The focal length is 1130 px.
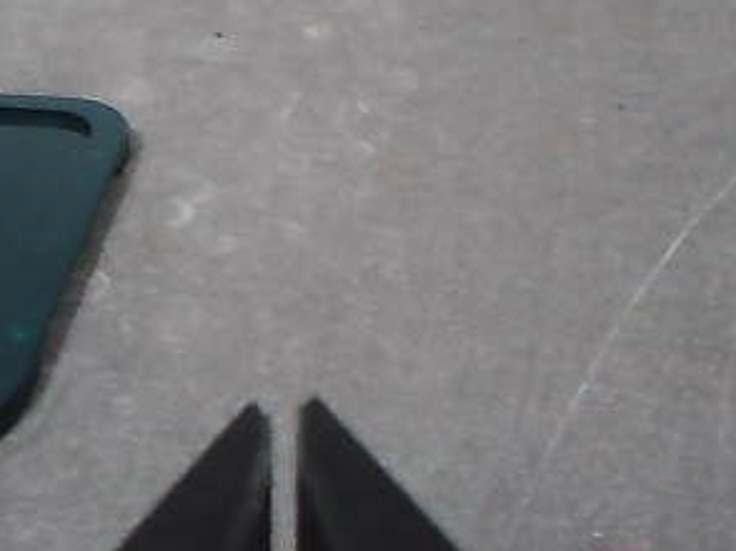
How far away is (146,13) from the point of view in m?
0.454

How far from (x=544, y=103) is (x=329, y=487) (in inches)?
12.99

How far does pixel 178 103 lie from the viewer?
39.9 cm

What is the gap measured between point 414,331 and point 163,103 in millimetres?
144

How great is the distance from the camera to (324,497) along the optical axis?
0.330 feet

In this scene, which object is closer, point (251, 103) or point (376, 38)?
point (251, 103)

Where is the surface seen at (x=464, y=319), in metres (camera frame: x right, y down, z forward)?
(0.027, 0.012, 0.318)

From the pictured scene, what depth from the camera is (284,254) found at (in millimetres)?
335

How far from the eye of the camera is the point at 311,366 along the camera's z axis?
0.982 feet

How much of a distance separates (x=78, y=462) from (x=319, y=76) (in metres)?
0.202

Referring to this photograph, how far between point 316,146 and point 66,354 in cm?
12.5

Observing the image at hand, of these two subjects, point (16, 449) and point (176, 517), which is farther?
point (16, 449)

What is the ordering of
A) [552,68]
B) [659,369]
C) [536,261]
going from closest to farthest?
[659,369] < [536,261] < [552,68]

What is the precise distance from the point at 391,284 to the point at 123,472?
9.9 cm

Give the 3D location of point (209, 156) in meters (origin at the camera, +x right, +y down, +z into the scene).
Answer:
(-0.053, -0.040, 0.374)

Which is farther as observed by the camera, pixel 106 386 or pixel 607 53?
pixel 607 53

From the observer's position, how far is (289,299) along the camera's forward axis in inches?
12.58

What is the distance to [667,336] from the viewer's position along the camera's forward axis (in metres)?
0.318

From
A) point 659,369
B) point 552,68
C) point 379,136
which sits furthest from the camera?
point 552,68

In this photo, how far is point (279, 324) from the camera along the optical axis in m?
0.311

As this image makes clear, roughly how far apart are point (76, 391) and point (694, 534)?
0.150 meters

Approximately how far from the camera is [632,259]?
345mm

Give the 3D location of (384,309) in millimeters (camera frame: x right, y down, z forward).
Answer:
(4, 9, 319)
